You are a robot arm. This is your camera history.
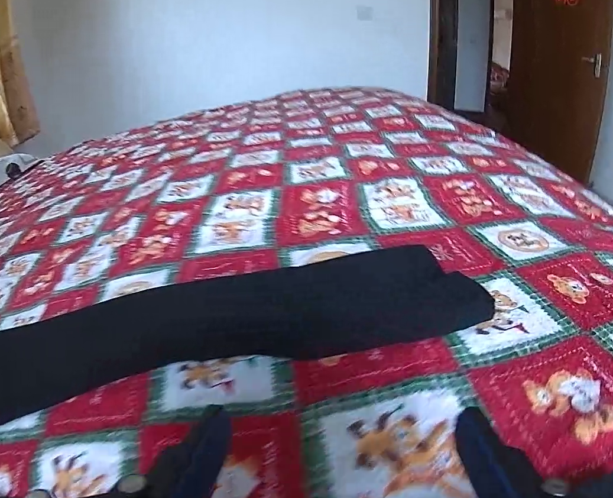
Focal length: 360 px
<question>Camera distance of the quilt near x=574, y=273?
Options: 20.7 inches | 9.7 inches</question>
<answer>9.7 inches</answer>
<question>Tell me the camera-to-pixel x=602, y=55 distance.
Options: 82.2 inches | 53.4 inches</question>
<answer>53.4 inches</answer>
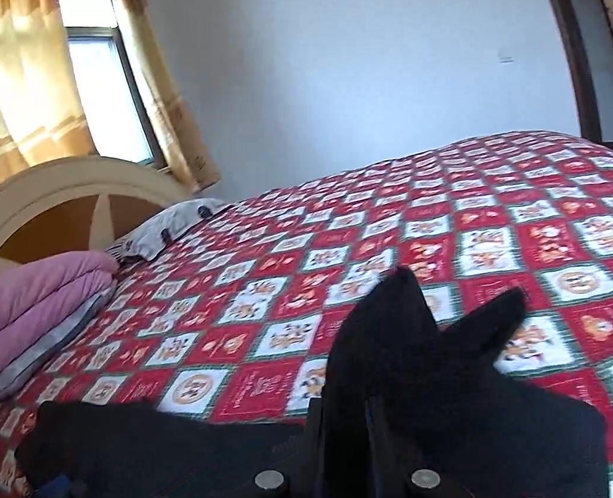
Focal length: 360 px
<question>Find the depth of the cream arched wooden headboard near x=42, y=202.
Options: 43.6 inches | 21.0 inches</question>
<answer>43.6 inches</answer>
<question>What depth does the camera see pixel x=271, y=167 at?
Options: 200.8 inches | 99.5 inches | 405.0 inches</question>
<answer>99.5 inches</answer>
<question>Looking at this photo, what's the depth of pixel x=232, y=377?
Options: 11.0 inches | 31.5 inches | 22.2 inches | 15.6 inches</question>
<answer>15.6 inches</answer>
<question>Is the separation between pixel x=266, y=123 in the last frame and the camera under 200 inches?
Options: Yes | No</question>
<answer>Yes</answer>
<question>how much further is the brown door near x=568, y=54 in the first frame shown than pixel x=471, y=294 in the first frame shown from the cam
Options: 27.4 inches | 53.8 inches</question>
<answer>53.8 inches</answer>
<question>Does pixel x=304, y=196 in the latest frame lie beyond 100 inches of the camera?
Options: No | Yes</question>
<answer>No</answer>
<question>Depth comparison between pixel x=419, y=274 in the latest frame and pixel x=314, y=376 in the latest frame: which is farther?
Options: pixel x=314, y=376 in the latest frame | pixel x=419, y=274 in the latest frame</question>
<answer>pixel x=419, y=274 in the latest frame</answer>
